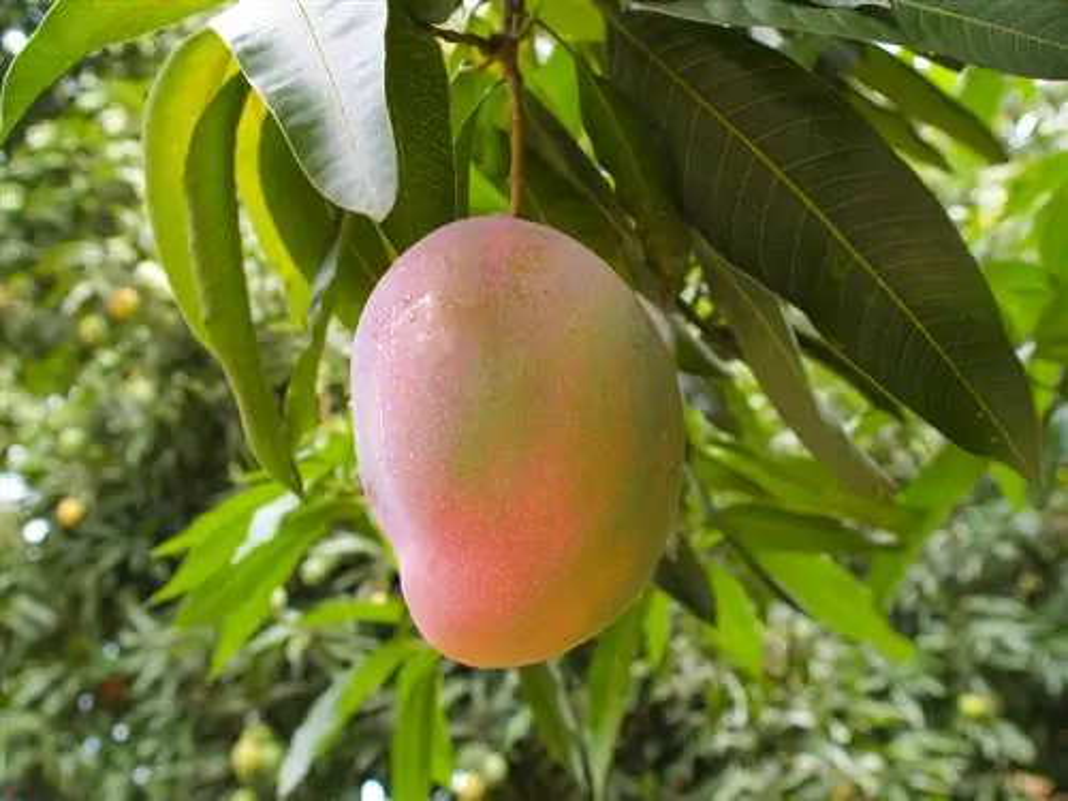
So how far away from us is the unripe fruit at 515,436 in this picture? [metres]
Roughly 0.604 metres
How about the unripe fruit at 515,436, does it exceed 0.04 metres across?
Yes
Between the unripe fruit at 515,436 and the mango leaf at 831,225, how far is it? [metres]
Roughly 0.148 metres
